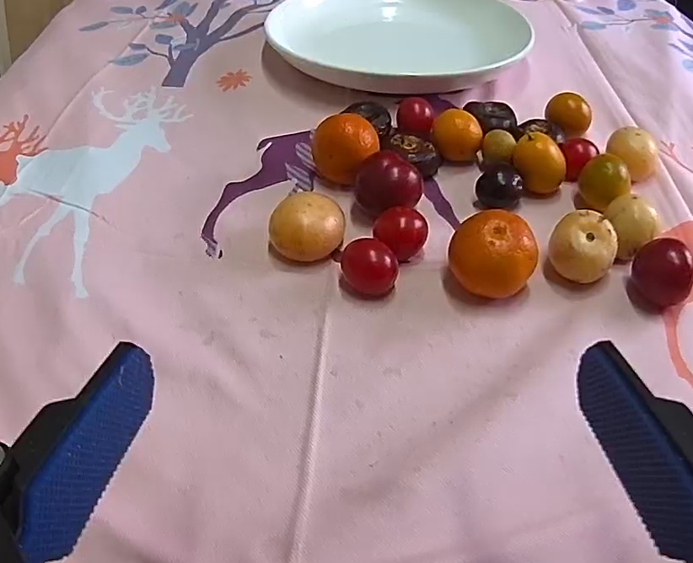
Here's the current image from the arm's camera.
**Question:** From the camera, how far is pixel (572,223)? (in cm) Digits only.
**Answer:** 27.0

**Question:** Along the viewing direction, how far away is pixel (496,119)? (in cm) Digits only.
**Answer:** 35.5

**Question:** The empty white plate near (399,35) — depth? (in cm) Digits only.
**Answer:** 48.0

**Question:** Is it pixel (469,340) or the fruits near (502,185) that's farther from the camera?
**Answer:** fruits near (502,185)

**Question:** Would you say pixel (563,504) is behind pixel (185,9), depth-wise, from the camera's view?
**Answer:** no

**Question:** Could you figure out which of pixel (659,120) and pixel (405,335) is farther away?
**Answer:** pixel (659,120)

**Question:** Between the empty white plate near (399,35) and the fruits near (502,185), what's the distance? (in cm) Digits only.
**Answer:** 25.8

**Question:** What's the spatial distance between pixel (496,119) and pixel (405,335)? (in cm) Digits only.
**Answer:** 18.8

